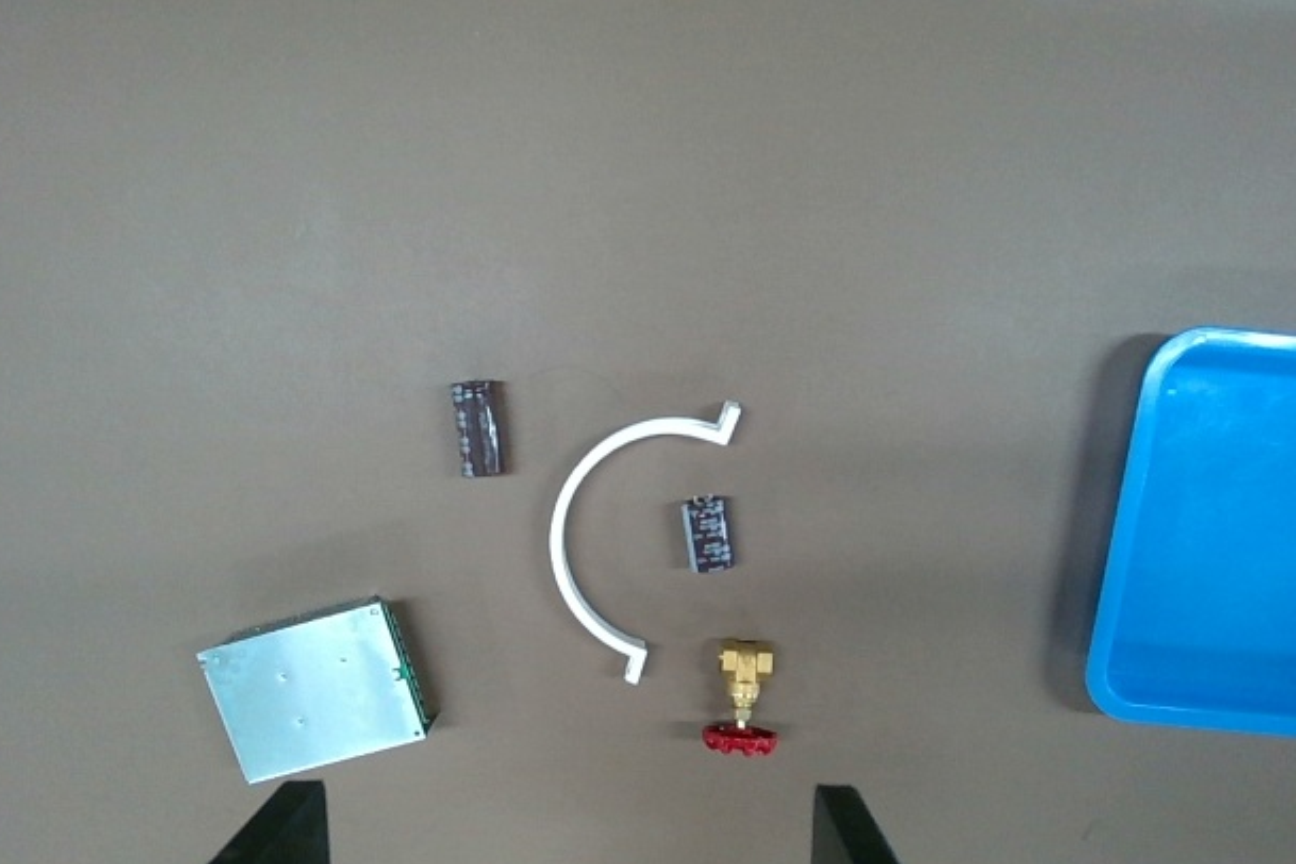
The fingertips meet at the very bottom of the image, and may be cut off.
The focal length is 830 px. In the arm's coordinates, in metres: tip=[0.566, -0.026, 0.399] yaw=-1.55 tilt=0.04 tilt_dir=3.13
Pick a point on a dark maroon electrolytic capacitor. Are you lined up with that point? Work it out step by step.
Dark maroon electrolytic capacitor: at (475, 396)
Going straight down, the gripper lands at: (608, 530)
Gap right in the image ≈ -0.081 m
Gap up in the image ≈ 0.093 m
Image right, in the arm's axes = (cos(yaw), sin(yaw)) = (cos(-1.55), sin(-1.55)) = (0.021, -1.000)
Image up, in the arm's axes = (-sin(yaw), cos(yaw)) = (1.000, 0.021)
Move = gap right · image right + gap up · image up = -0.081 · (0.021, -1.000) + 0.093 · (1.000, 0.021) = (0.091, 0.083) m
Goal = tip + move = (0.566, -0.026) + (0.091, 0.083) = (0.657, 0.057) m
Length of the move = √(0.091² + 0.083²) = 0.123 m
Lined up (within 0.02 m)? 0.123 ≥ 0.02, so no
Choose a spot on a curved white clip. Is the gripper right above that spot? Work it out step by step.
Curved white clip: at (669, 424)
Going straight down, the gripper lands at: (608, 530)
Gap right in the image ≈ 0.042 m
Gap up in the image ≈ 0.072 m
Image right, in the arm's axes = (cos(yaw), sin(yaw)) = (cos(-1.55), sin(-1.55)) = (0.021, -1.000)
Image up, in the arm's axes = (-sin(yaw), cos(yaw)) = (1.000, 0.021)
Move = gap right · image right + gap up · image up = 0.042 · (0.021, -1.000) + 0.072 · (1.000, 0.021) = (0.073, -0.040) m
Goal = tip + move = (0.566, -0.026) + (0.073, -0.040) = (0.639, -0.066) m
Length of the move = √(0.073² + (-0.040)²) = 0.083 m
Lined up (within 0.02 m)? 0.083 ≥ 0.02, so no
